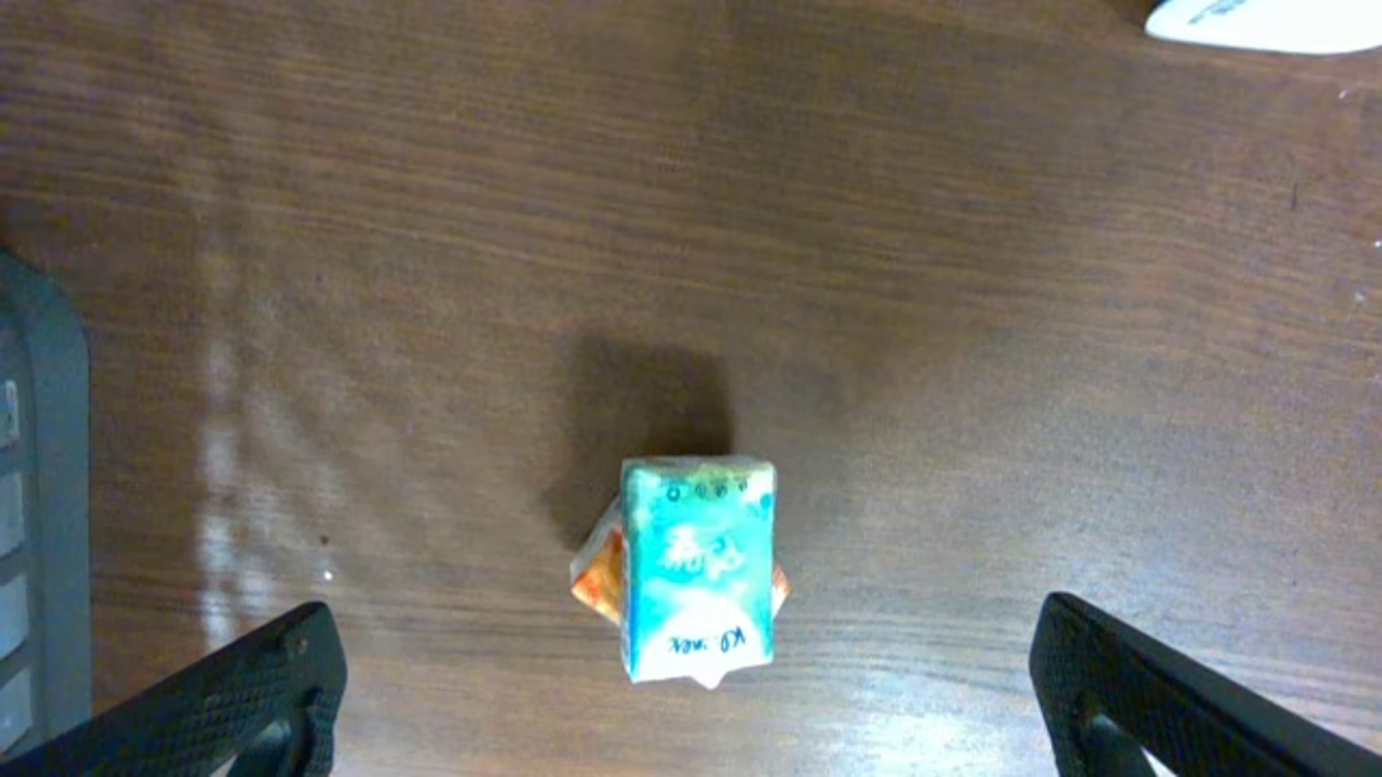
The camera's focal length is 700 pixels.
Operator: Estimate the teal packet's real width, not how big it looks in the image. Tell me briefly.
Robot: It's about 5.2 cm across.
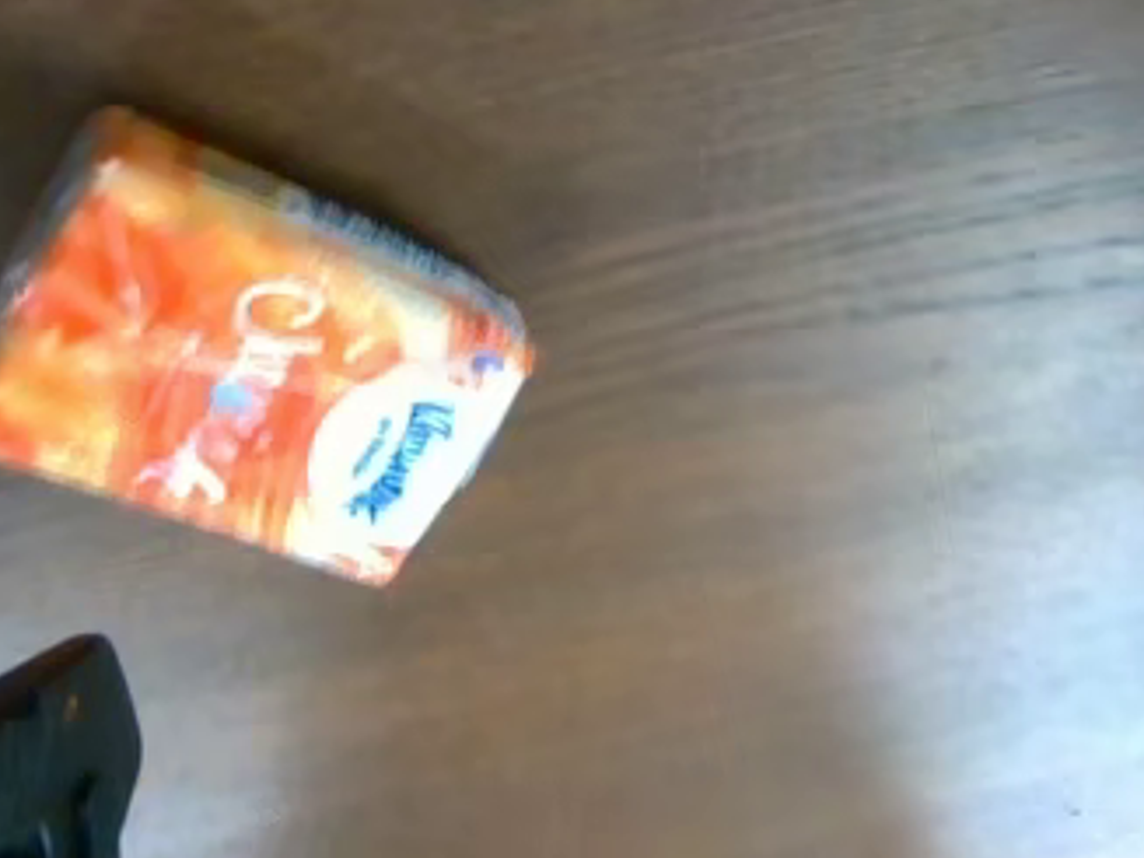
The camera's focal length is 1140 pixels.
Operator: Estimate the orange packet's real width, not how big it looks in the image. Tell me briefly.
Robot: It's about 7.5 cm across.
